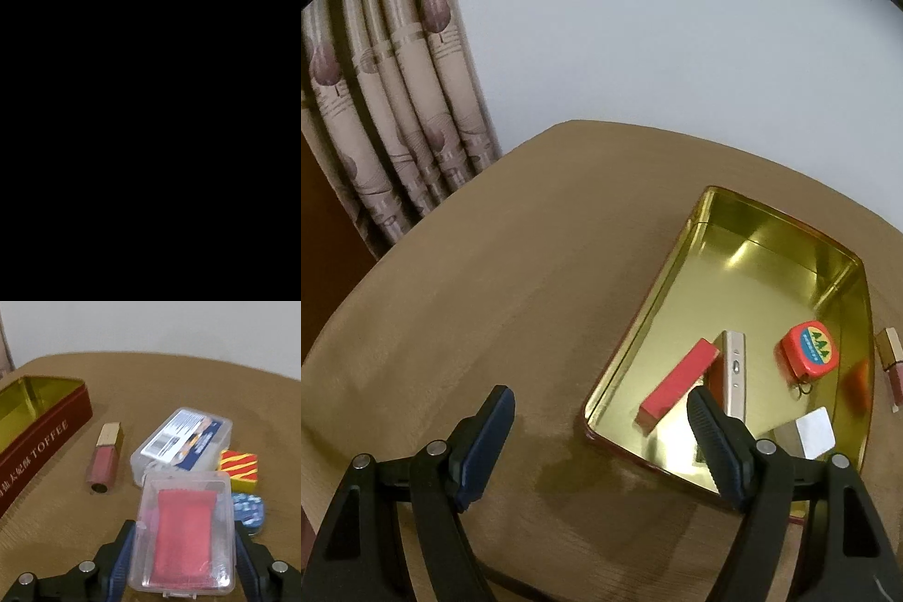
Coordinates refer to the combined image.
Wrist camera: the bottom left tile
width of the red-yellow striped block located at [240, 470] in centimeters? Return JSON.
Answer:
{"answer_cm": 2.8}
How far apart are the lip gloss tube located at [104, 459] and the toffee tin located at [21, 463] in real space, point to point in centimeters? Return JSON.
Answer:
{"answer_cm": 8.8}
